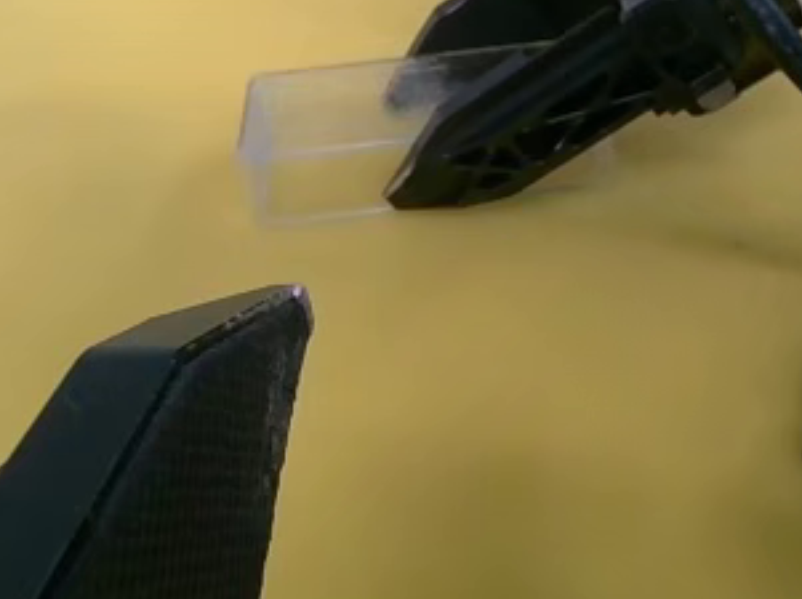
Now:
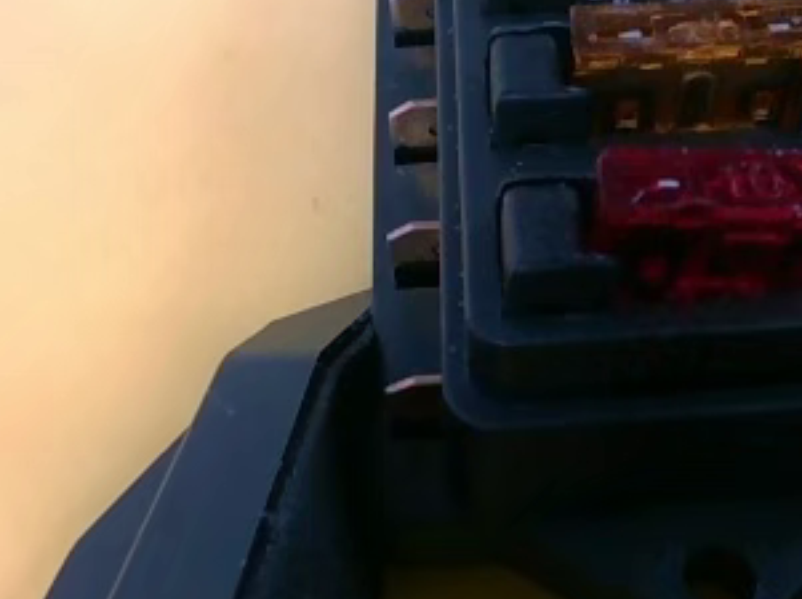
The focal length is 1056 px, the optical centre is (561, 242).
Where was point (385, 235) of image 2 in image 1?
out of view
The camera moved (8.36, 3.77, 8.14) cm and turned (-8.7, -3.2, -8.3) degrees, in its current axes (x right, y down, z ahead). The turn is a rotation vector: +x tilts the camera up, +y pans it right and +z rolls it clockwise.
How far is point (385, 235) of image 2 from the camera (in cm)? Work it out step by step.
Same point in image 1: out of view, so can't triangulate
Estimated depth ≈ 9.0 cm
